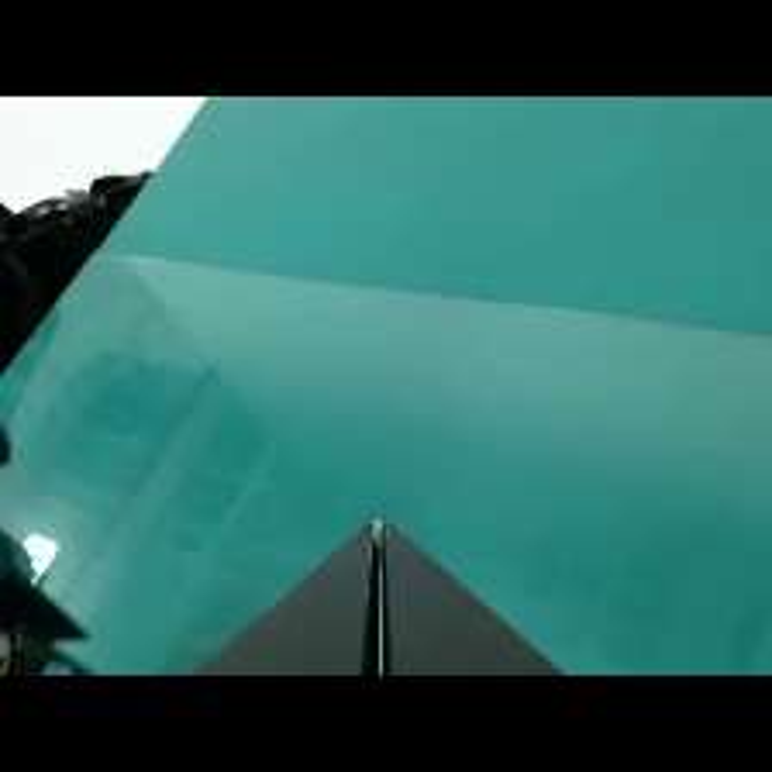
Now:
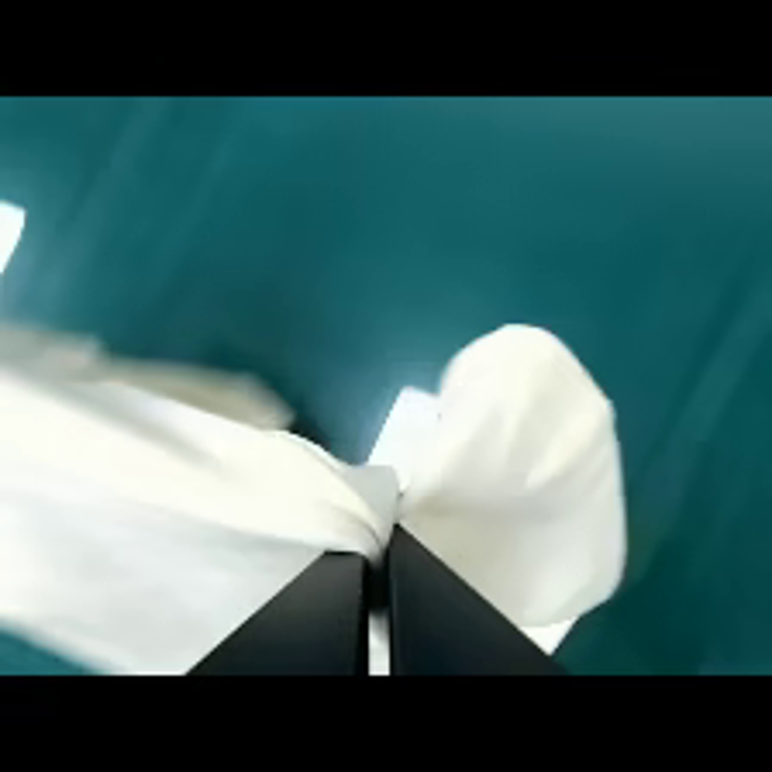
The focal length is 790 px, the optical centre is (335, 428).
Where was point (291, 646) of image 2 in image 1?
on the gripper
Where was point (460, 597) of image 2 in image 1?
on the gripper
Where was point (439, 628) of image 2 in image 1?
on the gripper
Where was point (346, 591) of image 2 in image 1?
on the gripper
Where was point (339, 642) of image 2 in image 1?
on the gripper
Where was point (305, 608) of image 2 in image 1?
on the gripper
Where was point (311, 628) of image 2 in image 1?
on the gripper
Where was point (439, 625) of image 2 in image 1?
on the gripper
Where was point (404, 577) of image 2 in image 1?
on the gripper
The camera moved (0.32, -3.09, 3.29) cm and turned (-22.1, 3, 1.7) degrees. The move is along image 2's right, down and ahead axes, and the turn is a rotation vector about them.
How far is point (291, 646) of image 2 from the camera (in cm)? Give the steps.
Match in image 1: it moves with the camera, so can't triangulate
Depth by eye ≈ 11.0 cm
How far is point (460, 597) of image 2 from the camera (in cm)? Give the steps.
Match in image 1: it moves with the camera, so can't triangulate
Depth by eye ≈ 12.8 cm
